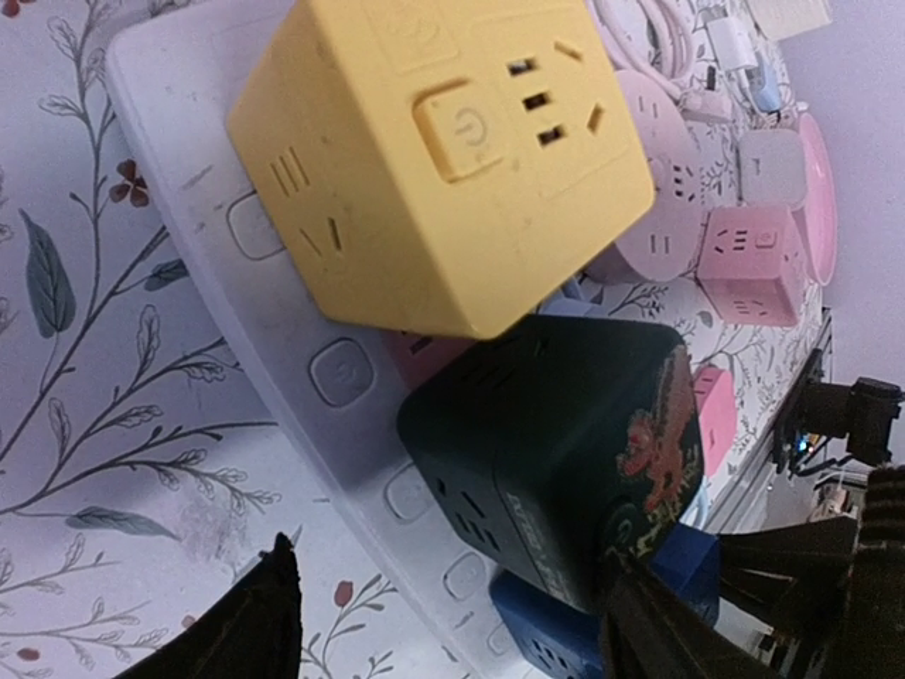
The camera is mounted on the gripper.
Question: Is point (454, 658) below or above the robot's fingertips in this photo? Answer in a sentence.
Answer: In the photo, point (454, 658) is below the robot's fingertips.

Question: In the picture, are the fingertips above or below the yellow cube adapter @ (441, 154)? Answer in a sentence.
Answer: The fingertips appear below the yellow cube adapter @ (441, 154) in the picture.

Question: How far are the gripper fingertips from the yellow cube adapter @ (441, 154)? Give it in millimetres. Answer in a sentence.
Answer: From the end effector fingertips to the yellow cube adapter @ (441, 154) it is 82 mm.

